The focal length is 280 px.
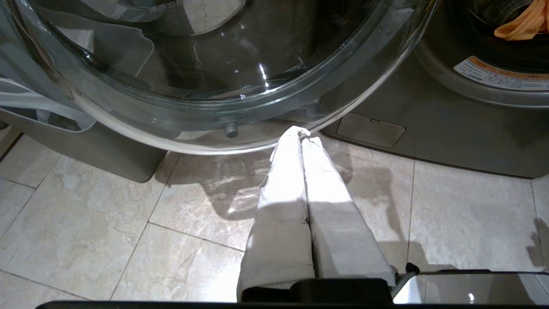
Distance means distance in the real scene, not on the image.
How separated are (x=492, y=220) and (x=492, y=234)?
0.040 meters

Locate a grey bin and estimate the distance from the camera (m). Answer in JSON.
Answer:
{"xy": [85, 146], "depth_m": 0.604}

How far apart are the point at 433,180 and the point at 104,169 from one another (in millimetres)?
944

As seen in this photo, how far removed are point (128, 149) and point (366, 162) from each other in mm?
641

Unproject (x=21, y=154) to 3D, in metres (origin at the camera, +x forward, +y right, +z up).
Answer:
(0.848, -0.762, 0.007)

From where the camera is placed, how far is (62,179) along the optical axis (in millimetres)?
810

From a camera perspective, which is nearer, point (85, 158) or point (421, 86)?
point (421, 86)

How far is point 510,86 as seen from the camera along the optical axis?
56.7 cm

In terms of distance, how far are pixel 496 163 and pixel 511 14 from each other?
0.402 meters

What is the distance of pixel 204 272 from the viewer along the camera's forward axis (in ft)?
2.285

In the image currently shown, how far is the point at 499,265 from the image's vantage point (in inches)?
27.79

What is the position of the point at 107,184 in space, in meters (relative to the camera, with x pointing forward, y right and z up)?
(0.803, -0.478, -0.079)

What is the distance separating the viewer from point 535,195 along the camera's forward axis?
79.4cm

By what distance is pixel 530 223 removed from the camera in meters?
0.757

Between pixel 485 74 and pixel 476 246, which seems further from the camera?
pixel 476 246

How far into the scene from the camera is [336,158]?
84.0 centimetres

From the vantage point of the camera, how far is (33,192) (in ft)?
2.596
